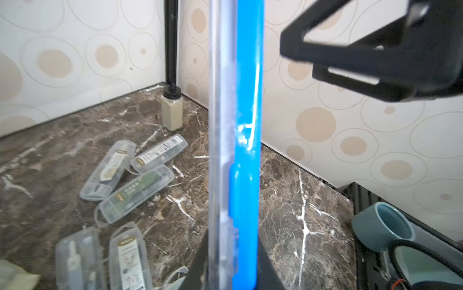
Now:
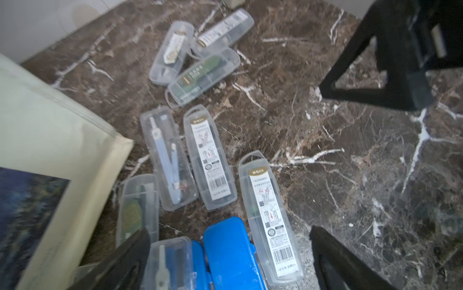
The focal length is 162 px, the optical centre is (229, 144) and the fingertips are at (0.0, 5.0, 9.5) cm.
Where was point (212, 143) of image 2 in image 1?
[137, 267]
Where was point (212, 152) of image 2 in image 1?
[137, 277]
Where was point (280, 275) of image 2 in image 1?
out of view
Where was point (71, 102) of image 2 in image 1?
out of view
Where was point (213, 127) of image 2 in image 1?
[141, 246]
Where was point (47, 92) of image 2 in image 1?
out of view
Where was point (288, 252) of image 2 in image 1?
out of view
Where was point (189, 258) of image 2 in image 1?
out of view
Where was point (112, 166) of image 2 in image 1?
out of view
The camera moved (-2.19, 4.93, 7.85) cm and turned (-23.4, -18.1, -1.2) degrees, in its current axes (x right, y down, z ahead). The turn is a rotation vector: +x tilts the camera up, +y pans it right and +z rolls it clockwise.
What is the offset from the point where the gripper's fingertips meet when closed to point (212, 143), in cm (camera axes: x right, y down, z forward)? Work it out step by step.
In image 1: (137, 267)
Lens distortion: small, but non-square pixels can throw off triangulation
Depth by eye ≈ 22.0 cm
Right of the camera = (x - centre x) * depth / focal length = (212 - 229) * 22.0 / 162 = -2.3 cm
Down from the camera = (y - centre y) * depth / focal length = (143 - 144) * 22.0 / 162 = -0.1 cm
Offset = (right, down, depth) - fingertips = (-2.3, -0.1, 22.0) - (0.0, 5.0, 9.5) = (-2.3, -5.1, 12.5) cm
If I closed now, would that point be between the fingertips? no
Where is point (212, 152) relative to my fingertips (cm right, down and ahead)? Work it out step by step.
In image 1: (137, 277)
Lens distortion: small, but non-square pixels can throw off triangulation
Depth by eye ≈ 21.6 cm
Right of the camera = (x - centre x) * depth / focal length = (212 - 229) * 21.6 / 162 = -2.3 cm
Down from the camera = (y - centre y) * depth / focal length = (152 - 144) * 21.6 / 162 = 1.1 cm
Offset = (right, down, depth) - fingertips = (-2.3, 1.1, 21.6) - (0.0, 5.0, 9.5) = (-2.3, -3.9, 12.1) cm
If I closed now, would that point be between the fingertips? no
